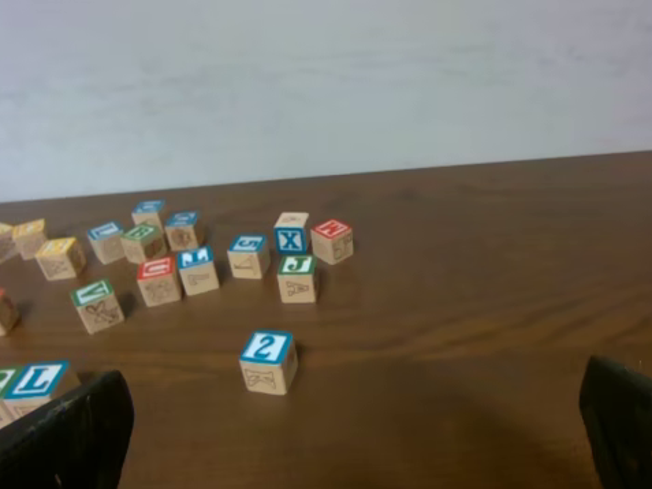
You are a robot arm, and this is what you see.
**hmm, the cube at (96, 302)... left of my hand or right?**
left

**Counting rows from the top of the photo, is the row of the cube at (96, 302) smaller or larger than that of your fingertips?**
smaller

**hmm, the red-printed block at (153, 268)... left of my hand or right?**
left

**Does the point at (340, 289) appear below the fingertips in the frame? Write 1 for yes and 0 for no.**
0

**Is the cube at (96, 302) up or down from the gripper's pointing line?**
down

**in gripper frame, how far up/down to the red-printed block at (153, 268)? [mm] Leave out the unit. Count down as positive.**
112

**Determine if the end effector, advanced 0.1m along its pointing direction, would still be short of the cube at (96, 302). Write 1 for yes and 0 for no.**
1

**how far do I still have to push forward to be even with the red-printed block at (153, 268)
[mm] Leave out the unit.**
275

